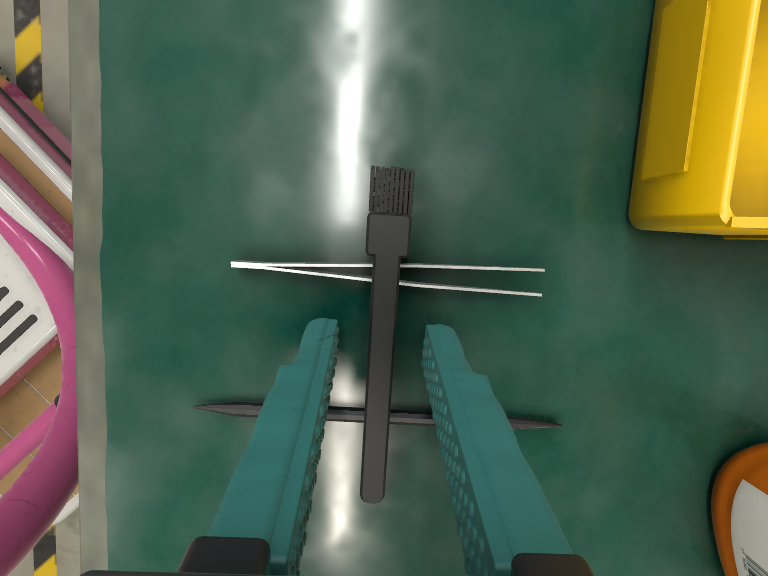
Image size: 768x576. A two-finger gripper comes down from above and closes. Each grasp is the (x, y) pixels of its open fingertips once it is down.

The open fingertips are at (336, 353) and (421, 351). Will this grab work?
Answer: Yes

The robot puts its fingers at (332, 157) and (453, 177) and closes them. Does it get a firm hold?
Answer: No

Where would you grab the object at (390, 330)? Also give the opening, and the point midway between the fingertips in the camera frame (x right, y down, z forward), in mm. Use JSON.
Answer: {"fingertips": [[339, 336], [421, 342]], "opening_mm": 33, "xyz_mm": [-1, 20, 172]}

